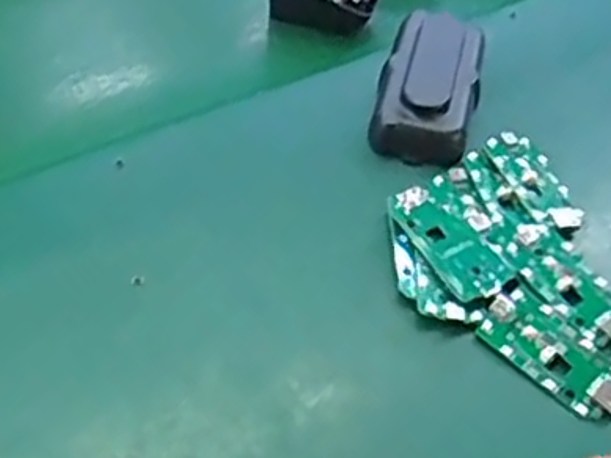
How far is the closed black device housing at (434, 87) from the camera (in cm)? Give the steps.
Endpoints: (450, 14), (408, 163)
Physical size ≈ 8.5 cm
Apparent size = √((450 - 408)² + (163 - 14)²) = 155 px
Focal length ≈ 920 px
Depth = focal length · physical size / apparent size = 920 · 8.5 / 155 = 50.5 cm
